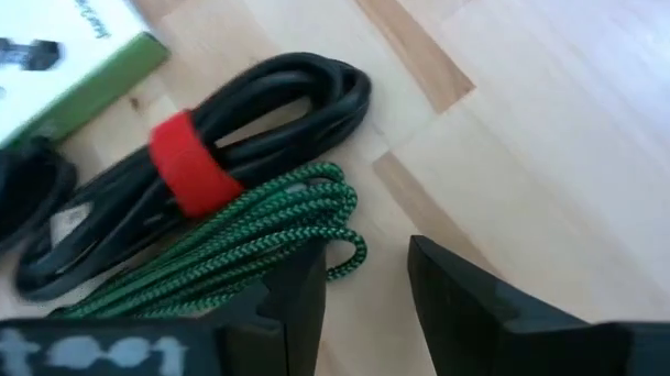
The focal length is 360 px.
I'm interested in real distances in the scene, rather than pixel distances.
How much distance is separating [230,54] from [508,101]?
9.8cm

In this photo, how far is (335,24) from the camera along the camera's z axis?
0.13 meters

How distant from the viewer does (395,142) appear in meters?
0.12

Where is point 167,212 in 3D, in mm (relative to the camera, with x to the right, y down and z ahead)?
(-50, 7, 107)

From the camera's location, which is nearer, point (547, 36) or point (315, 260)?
point (315, 260)

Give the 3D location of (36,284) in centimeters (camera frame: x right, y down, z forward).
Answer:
(-9.2, 3.0, 10.9)

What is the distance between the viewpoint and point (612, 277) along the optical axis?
0.323 ft

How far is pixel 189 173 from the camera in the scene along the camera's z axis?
0.322ft

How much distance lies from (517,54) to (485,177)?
0.04 m

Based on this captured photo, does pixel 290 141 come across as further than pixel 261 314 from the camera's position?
Yes

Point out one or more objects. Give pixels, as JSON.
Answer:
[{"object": "green cord", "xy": [222, 253]}]

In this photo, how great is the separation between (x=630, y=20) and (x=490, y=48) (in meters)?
0.04

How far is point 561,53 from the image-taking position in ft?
0.37

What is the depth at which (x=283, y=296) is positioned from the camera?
68 millimetres

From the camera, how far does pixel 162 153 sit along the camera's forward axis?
0.10 metres

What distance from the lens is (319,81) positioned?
0.348ft

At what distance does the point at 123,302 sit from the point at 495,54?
14.2cm

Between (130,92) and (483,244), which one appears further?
(130,92)
